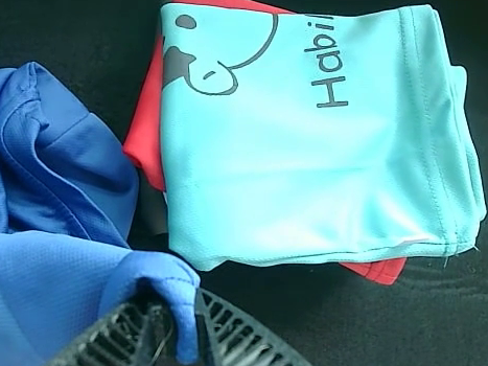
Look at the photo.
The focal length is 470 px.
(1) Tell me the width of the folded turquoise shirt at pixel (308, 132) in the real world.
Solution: 16.5 cm
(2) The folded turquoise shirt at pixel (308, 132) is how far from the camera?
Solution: 25.2 cm
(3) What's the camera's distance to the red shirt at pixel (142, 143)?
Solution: 24.2 cm
